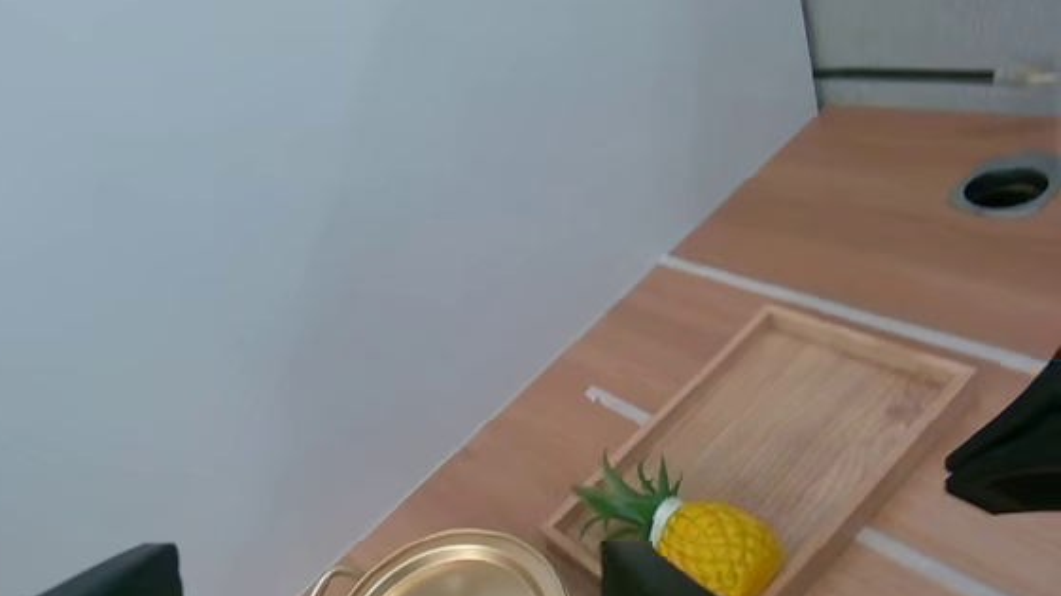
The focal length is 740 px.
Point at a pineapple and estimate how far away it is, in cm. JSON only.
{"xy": [727, 549], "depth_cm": 41.4}
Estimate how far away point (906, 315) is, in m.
0.550
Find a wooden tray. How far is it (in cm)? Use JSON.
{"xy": [802, 426], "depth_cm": 51.4}
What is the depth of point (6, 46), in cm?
37.7
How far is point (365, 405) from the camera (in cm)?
59.2
